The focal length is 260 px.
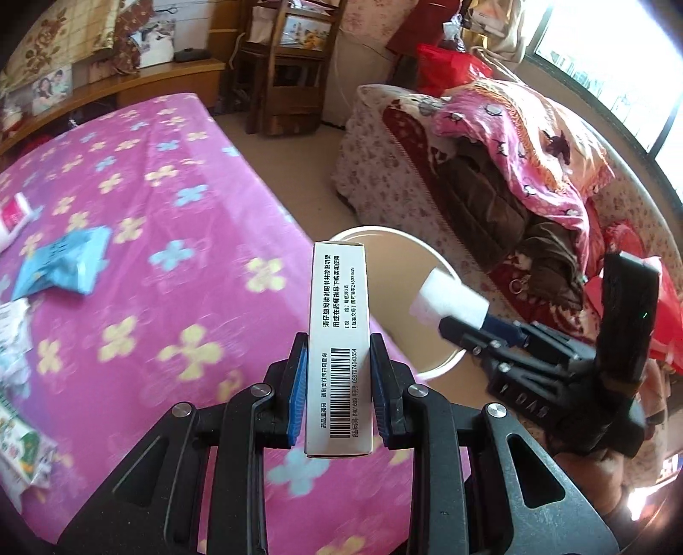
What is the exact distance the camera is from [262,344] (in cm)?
19.6

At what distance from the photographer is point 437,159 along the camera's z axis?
61.0cm

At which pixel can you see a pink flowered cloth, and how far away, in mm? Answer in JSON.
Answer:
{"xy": [128, 239], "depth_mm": 207}

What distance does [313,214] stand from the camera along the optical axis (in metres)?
0.97

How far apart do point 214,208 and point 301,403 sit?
9.80 inches

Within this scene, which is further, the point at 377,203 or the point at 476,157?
the point at 377,203

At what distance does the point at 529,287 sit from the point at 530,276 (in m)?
0.03

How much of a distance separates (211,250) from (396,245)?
331 millimetres

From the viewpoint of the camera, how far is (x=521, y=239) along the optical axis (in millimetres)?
517

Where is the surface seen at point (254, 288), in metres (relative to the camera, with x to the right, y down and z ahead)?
(-0.073, 0.008, 0.222)

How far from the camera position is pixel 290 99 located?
1.10 metres

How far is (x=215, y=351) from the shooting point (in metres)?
0.18

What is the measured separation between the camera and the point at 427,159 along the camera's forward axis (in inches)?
24.52

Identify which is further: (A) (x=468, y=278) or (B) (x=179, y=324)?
(A) (x=468, y=278)

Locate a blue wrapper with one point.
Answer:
(64, 265)

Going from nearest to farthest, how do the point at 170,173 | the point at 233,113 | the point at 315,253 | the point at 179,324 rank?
the point at 315,253 < the point at 179,324 < the point at 170,173 < the point at 233,113

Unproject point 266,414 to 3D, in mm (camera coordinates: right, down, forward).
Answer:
(-22, 41, 70)

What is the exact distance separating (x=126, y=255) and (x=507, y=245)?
69.1 cm

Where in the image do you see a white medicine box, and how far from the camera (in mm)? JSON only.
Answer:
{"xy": [340, 342], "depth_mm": 110}

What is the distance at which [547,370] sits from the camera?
0.371ft
